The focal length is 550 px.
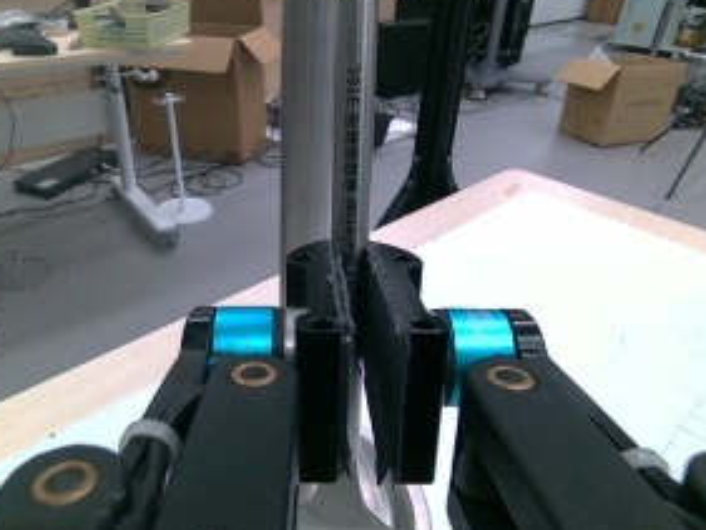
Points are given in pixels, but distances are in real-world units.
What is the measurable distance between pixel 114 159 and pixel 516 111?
87.25 inches

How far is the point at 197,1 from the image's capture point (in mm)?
2175

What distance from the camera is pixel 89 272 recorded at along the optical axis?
159.6cm

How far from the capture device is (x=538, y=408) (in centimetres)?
6.8

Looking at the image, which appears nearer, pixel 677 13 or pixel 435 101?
pixel 435 101

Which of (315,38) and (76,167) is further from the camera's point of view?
(76,167)

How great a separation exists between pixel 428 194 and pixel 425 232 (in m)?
1.001

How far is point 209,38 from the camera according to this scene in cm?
198.5

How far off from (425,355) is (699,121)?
11.584 feet

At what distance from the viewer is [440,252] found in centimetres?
56.1

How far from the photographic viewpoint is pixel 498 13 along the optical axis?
355.6cm

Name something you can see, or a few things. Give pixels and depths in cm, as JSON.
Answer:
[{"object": "stand pole", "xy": [305, 101], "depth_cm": 17.7}, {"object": "shaft", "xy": [355, 114], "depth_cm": 11.4}]

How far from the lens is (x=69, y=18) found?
1.448 metres

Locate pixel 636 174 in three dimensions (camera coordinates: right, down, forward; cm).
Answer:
(123.5, -39.7, 251.8)

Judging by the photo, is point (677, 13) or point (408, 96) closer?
point (408, 96)

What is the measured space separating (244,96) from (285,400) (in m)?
2.283

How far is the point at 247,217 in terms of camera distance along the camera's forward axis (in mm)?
1962

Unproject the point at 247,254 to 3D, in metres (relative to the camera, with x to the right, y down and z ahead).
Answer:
(-0.344, -0.033, 1.744)
